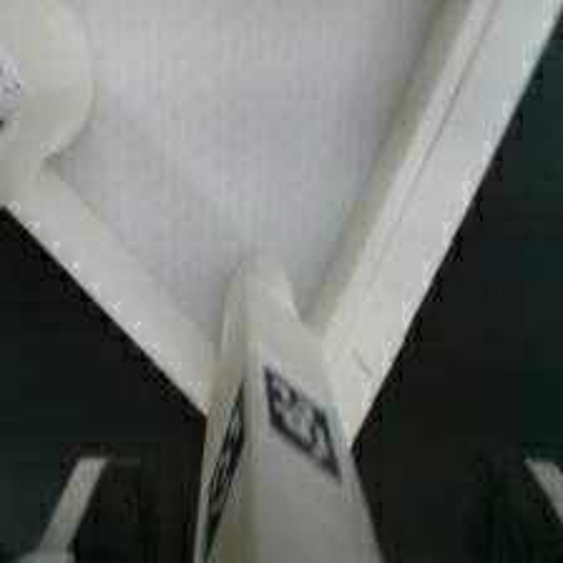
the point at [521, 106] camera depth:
181 mm
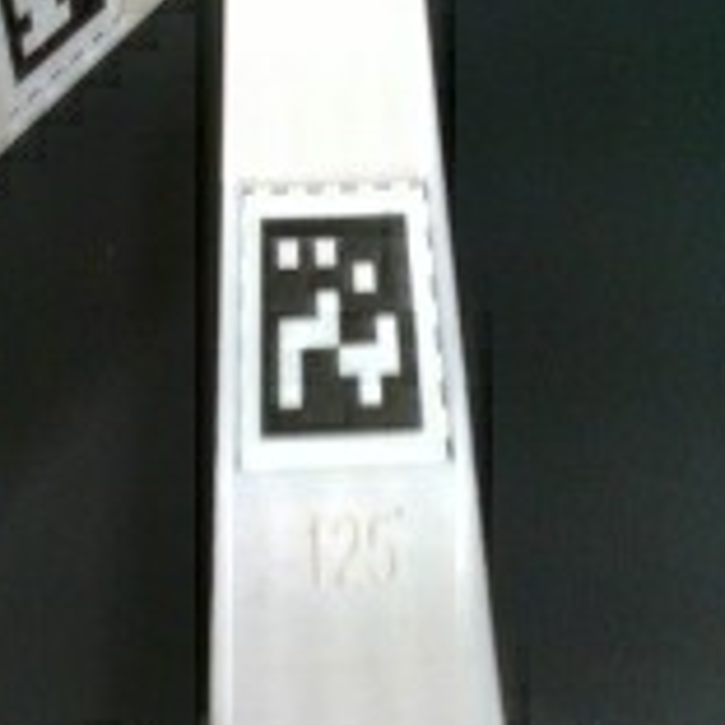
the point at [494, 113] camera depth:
154 mm
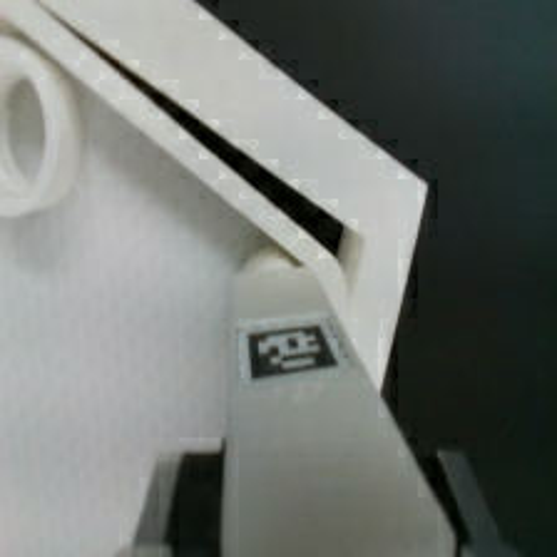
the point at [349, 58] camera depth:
175 mm
